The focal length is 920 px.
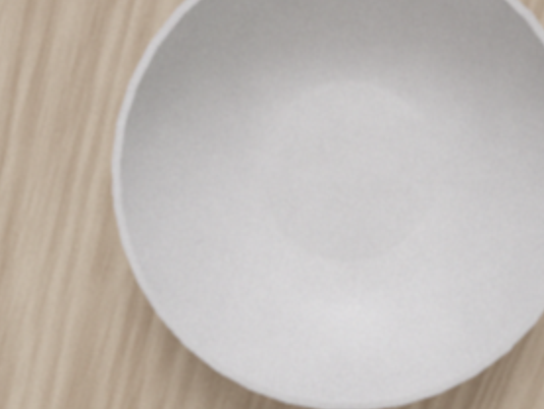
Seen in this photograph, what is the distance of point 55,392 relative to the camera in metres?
0.44

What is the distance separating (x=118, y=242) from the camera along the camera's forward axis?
42.7 centimetres

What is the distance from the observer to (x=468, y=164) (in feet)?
1.33

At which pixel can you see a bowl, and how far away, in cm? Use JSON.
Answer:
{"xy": [350, 172], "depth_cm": 41.1}

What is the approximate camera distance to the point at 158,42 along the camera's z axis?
36.4cm
